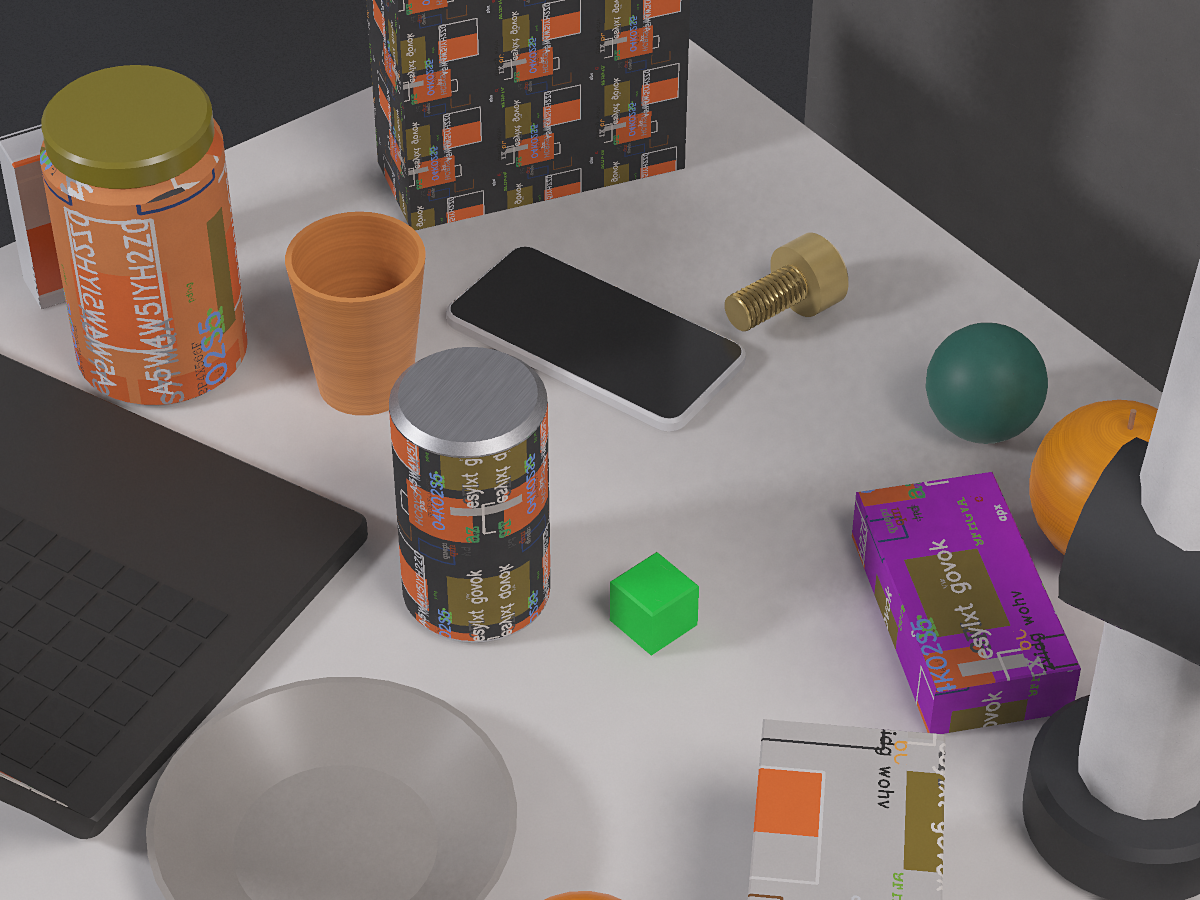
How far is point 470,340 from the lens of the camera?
1.30 m

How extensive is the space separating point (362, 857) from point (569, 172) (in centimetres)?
43.8

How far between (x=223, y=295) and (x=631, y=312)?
0.665ft

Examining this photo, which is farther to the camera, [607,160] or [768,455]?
[607,160]

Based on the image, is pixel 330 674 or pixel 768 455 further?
pixel 768 455

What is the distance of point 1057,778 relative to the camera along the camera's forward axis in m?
1.06

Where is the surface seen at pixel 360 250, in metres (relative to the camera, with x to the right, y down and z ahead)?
(-0.114, -0.095, 1.255)

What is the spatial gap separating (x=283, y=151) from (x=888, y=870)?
599 millimetres

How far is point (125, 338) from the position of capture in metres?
1.23

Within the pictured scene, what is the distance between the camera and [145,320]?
4.008 feet

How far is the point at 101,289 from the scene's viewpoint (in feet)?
3.98

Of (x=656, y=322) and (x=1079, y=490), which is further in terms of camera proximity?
(x=656, y=322)

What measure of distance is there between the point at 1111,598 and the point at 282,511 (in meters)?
0.41

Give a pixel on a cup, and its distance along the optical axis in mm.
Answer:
(361, 328), 1214 mm

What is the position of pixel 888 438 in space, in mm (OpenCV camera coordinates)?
(137, -5, 1252)

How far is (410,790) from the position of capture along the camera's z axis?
1.10 m

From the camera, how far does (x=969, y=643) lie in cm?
112.0

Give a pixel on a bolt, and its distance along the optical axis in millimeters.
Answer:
(792, 283), 1294 millimeters

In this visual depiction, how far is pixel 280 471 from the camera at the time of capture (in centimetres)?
123.5
